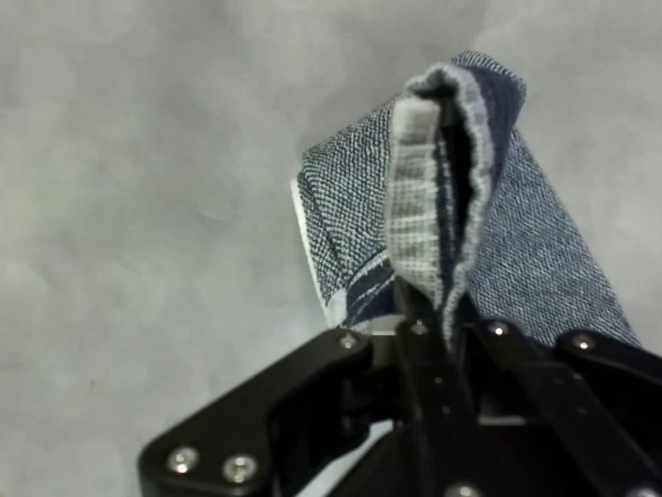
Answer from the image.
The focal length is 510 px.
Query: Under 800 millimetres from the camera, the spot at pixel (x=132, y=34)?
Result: Yep.
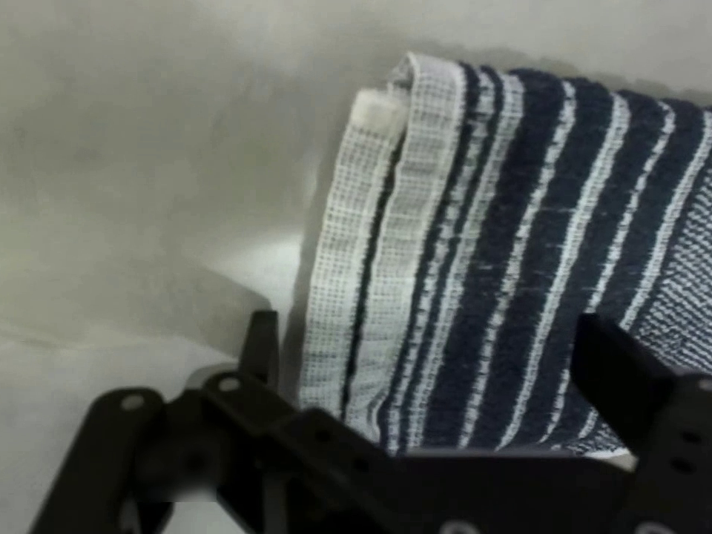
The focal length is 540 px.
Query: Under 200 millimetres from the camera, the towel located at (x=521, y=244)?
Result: Yep.
